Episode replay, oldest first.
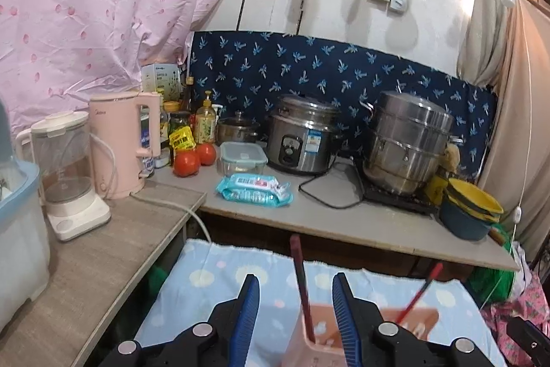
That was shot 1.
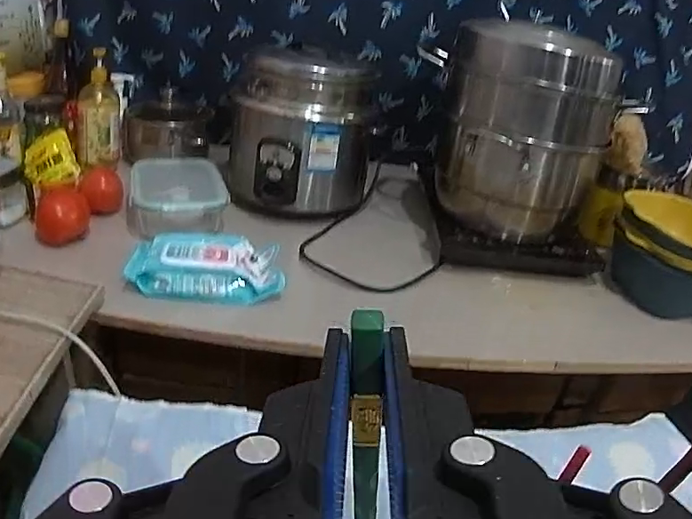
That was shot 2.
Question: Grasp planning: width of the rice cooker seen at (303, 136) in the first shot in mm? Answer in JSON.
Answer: {"estimate_mm": 255}

